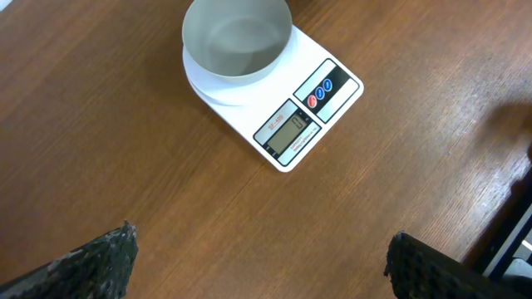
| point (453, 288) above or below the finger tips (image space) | below |
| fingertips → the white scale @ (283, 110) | 252 mm |
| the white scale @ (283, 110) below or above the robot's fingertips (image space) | above |
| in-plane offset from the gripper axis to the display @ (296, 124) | right 37 mm / down 46 mm |
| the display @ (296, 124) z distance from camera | 332 mm |
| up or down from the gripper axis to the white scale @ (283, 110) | down |
